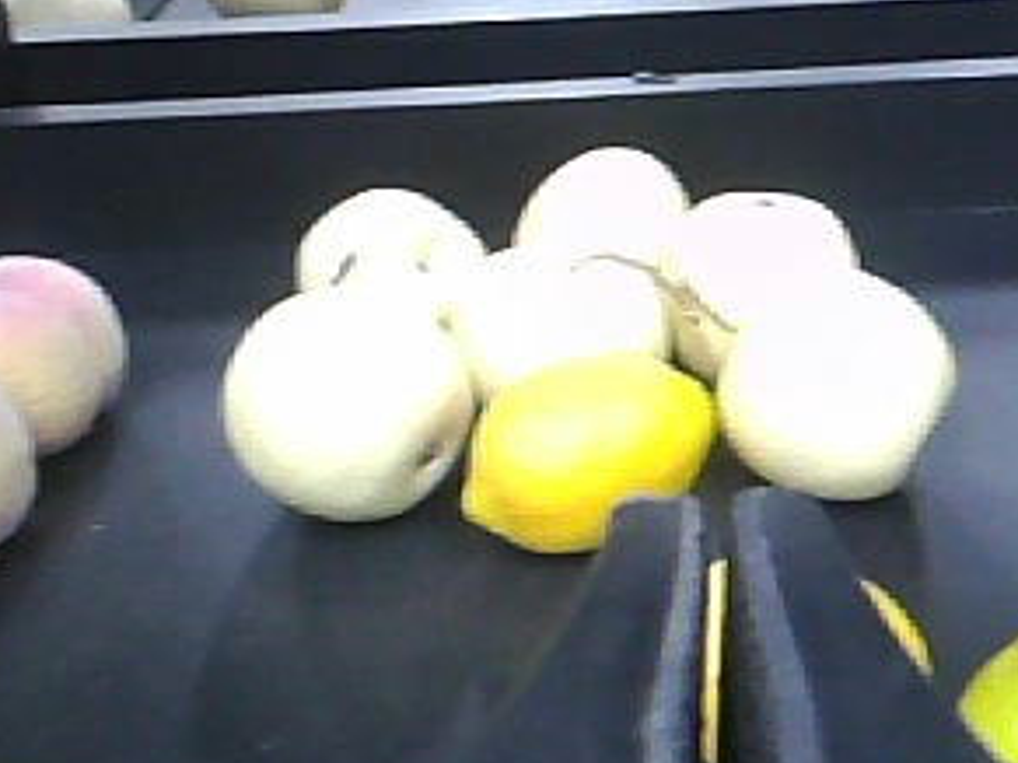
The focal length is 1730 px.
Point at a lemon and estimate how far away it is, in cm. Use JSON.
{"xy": [606, 428], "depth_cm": 58.4}
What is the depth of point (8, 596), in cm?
59.5
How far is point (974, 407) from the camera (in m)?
0.685
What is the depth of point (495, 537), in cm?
61.7
